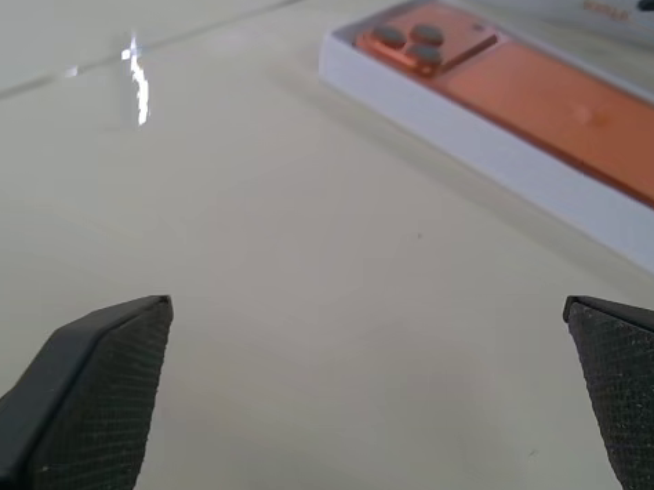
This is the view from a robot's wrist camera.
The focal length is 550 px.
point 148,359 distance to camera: 8.9 cm
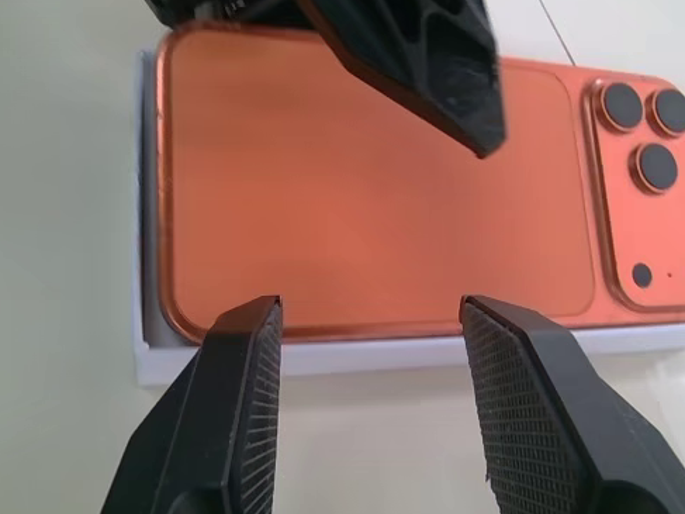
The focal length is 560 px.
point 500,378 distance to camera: 8.1 cm
